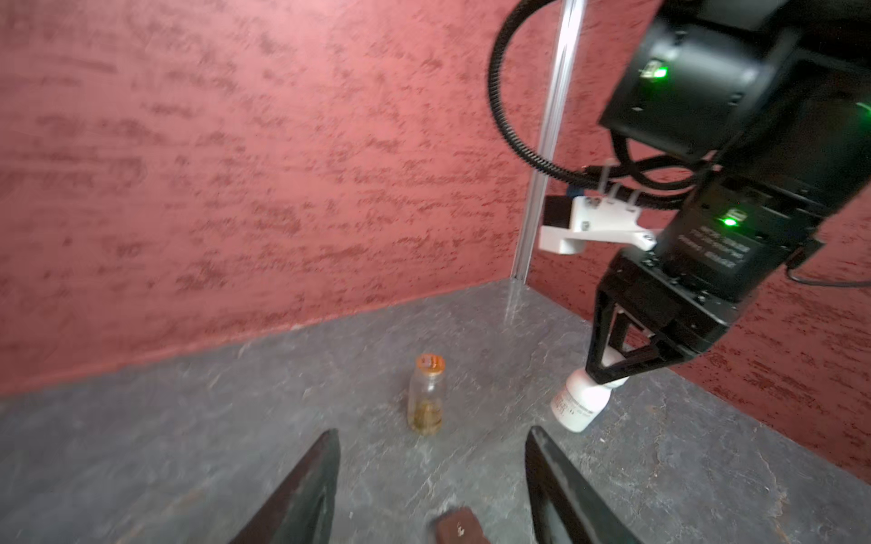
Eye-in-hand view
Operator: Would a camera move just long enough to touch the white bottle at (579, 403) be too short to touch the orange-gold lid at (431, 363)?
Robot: yes
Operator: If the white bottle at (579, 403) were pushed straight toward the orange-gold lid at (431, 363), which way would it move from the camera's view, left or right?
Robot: left
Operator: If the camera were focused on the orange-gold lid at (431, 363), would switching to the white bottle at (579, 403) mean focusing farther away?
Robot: no
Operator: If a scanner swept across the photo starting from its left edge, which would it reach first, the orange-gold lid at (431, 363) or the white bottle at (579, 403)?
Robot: the orange-gold lid
